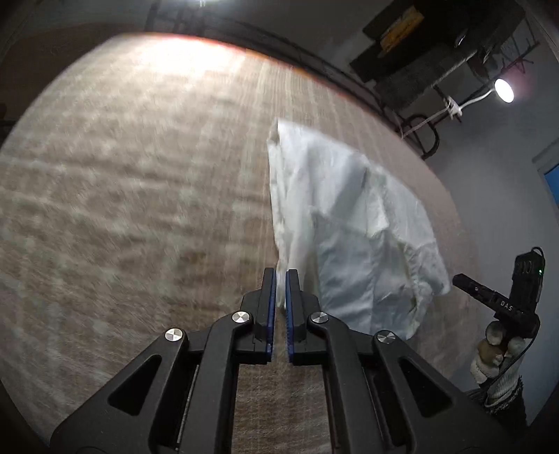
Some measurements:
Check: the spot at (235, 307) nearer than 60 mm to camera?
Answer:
No.
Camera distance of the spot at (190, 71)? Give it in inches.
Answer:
8.6 in.
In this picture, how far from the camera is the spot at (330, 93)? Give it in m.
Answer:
0.403 m.
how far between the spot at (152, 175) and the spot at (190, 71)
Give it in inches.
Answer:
7.2 in.
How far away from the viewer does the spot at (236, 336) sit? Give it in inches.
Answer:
2.9 in.
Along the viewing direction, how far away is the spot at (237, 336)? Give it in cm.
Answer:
7.4 cm.
